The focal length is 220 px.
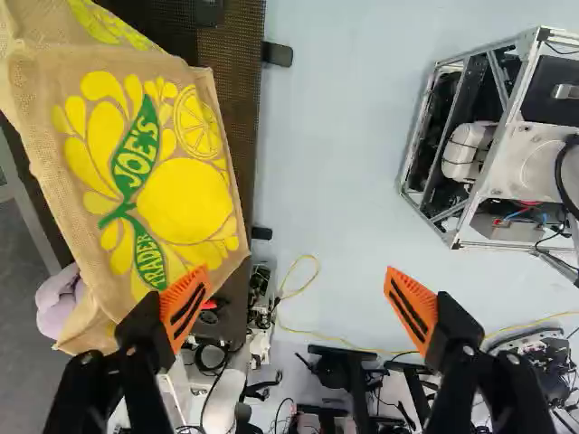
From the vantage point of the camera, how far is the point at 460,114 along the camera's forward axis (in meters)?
0.72

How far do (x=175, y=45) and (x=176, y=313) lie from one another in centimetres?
49.8

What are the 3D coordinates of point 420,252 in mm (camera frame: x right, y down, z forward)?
(749, 170, 1327)

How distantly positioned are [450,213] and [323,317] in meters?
1.25

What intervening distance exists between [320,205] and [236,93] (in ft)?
2.78

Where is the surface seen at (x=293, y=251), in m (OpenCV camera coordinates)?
(-0.031, 0.171, 1.383)

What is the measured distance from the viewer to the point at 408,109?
98.2 centimetres

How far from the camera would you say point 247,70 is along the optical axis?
0.41 meters

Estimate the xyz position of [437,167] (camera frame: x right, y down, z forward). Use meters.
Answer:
(0.500, -0.206, 0.775)

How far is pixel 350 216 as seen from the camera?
1243 mm

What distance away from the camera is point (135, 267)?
33.2 cm

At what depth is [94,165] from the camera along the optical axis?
0.26 m

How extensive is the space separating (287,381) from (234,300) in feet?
6.17

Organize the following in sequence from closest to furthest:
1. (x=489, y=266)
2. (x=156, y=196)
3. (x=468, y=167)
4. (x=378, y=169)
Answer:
(x=156, y=196), (x=468, y=167), (x=378, y=169), (x=489, y=266)

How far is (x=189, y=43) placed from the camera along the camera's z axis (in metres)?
0.39

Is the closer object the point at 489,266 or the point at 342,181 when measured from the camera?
the point at 342,181

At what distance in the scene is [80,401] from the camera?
8.2 cm

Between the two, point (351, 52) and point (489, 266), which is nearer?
point (351, 52)

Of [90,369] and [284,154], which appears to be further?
[284,154]

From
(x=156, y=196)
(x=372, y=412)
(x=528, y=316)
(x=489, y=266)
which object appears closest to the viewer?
(x=156, y=196)

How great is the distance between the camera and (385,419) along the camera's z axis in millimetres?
2184

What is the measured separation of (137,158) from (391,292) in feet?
1.22

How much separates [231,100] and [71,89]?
264mm
